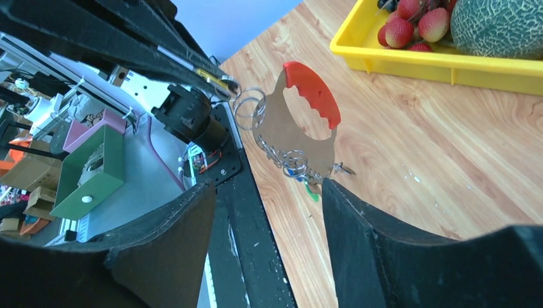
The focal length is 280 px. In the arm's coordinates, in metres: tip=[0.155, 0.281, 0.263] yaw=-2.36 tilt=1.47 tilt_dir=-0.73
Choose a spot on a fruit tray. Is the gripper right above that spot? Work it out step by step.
Fruit tray: at (511, 75)
Spot straight below the gripper: (363, 267)
Error right in the image ≈ 0.211 m
Error up in the image ≈ 0.179 m
Image right, in the arm's axes = (cos(yaw), sin(yaw)) = (cos(-2.36), sin(-2.36)) = (-0.710, -0.704)
Image up, in the arm's axes = (-sin(yaw), cos(yaw)) = (0.704, -0.710)
Move = error right * image right + error up * image up = 0.211 * (-0.710, -0.704) + 0.179 * (0.704, -0.710) = (-0.024, -0.276) m
Target = tip + move = (0.155, 0.281) + (-0.024, -0.276) = (0.131, 0.005) m
Length of the move = sqrt((-0.024)^2 + (-0.276)^2) = 0.277 m
Lined up (within 0.02 m)? 0.277 >= 0.02, so no
